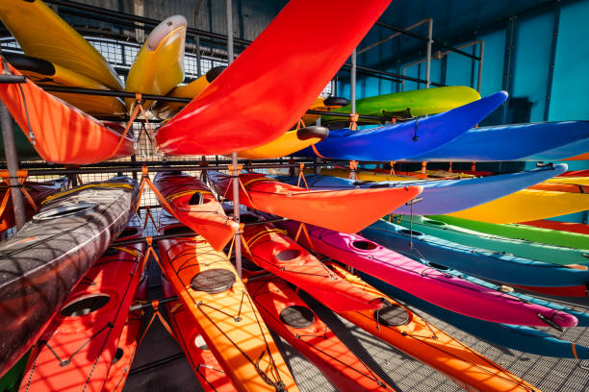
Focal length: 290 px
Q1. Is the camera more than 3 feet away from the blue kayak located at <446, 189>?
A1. Yep

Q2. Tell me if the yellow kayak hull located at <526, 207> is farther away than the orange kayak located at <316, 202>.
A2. Yep

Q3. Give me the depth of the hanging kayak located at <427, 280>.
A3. 6.6 feet

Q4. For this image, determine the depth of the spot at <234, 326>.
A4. 5.6 feet

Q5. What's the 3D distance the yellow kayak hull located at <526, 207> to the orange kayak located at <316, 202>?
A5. 5.9 feet

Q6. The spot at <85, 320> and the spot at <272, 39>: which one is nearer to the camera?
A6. The spot at <272, 39>

